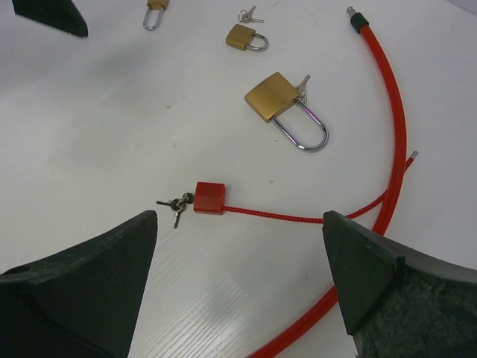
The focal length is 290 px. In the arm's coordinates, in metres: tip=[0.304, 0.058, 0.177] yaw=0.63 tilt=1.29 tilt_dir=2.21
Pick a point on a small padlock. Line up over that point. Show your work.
Small padlock: at (241, 35)
Going straight down, the gripper lands at: (248, 265)
Offset right in the image ≈ -0.009 m
Offset up in the image ≈ 0.320 m
Image right, in the arm's axes = (cos(yaw), sin(yaw)) = (cos(0.63), sin(0.63)) = (0.808, 0.589)
Image up, in the arm's axes = (-sin(yaw), cos(yaw)) = (-0.589, 0.808)
Move = offset right × image right + offset up × image up = -0.009 × (0.808, 0.589) + 0.320 × (-0.589, 0.808) = (-0.196, 0.253) m
New position = tip + move = (0.304, 0.058) + (-0.196, 0.253) = (0.108, 0.311) m
Length of the move = √((-0.196)² + 0.253²) = 0.320 m
Lined up before the move (within 0.02 m)? 0.320 ≥ 0.02, so no
